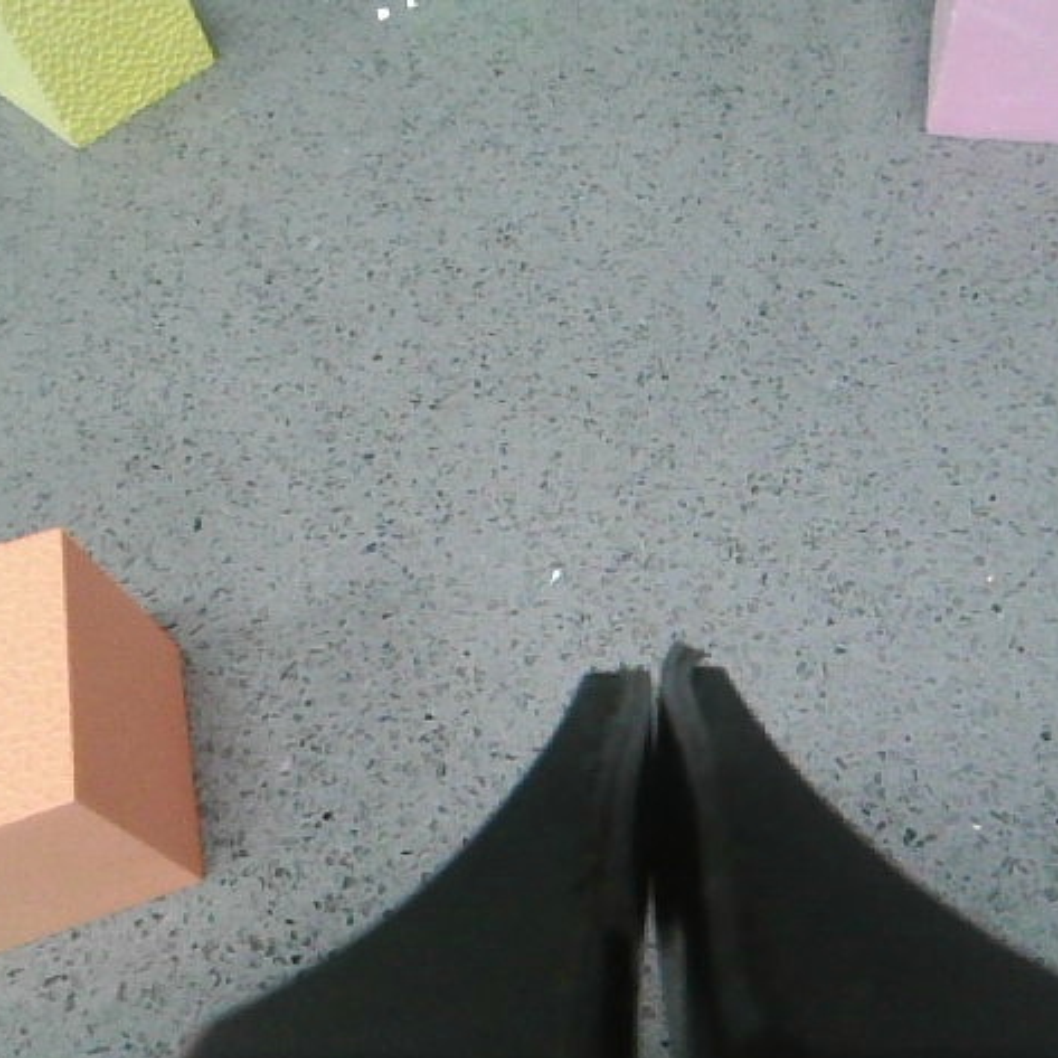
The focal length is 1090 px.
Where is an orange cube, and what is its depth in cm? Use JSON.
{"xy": [54, 719], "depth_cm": 20.4}
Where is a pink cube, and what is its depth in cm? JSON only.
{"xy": [1047, 65], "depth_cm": 33.8}
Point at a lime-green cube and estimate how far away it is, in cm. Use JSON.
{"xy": [72, 57], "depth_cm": 36.2}
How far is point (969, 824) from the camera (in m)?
0.245
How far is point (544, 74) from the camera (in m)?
0.393
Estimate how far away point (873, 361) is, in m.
0.317
